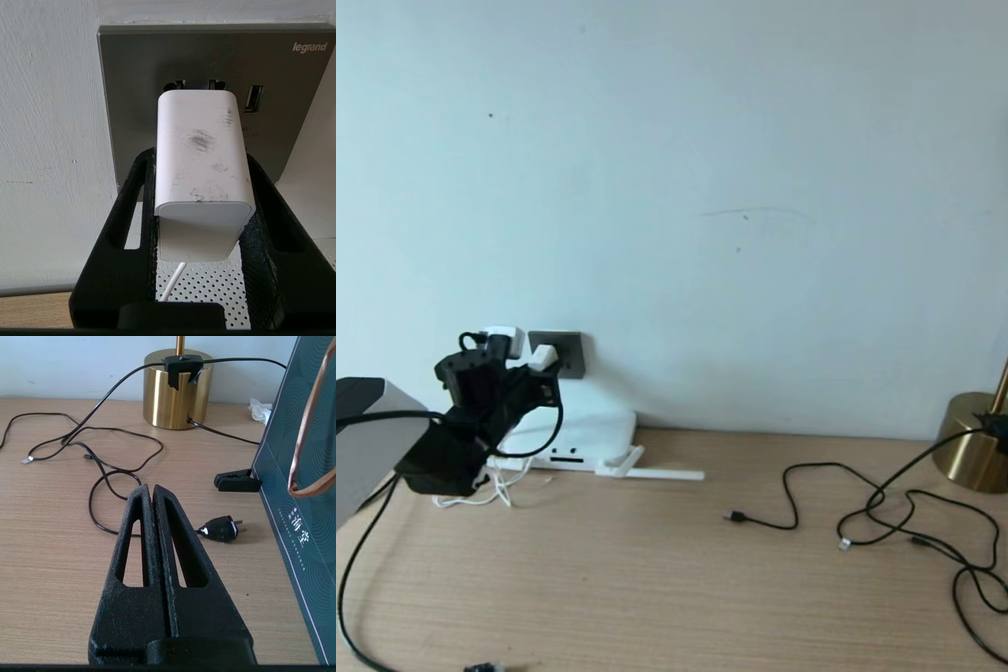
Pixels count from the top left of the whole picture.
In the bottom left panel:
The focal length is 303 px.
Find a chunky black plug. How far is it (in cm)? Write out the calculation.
Pixel: (222, 528)
Edges: (217, 517), (225, 542)
Span in pixels = sqrt((225 - 217)^2 + (542 - 517)^2) = 26 px
Physical span ≈ 3.1 cm
Distance from the camera = focal length * physical span / span in pixels = 303 * 3.1 / 26 = 36.1 cm
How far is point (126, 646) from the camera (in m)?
0.065
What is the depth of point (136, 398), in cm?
64.0
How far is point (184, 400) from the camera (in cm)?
51.6
